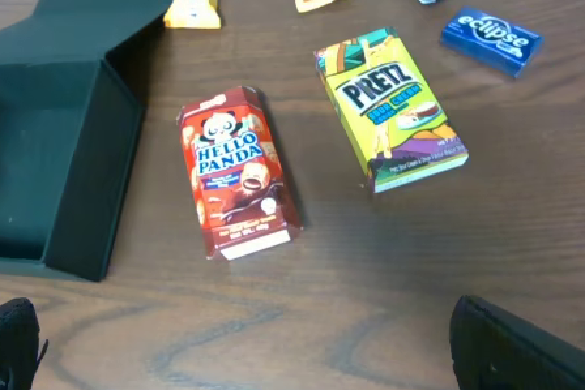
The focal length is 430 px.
Is the Hello Panda box at column 248, row 221 slimmer than 8 inches?
[A] No [B] Yes
=> [B]
The yellow cracker packet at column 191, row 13 remains still. In the picture, must the Hello Panda box at column 248, row 221 travel down or up to get to it?
[A] down [B] up
=> [B]
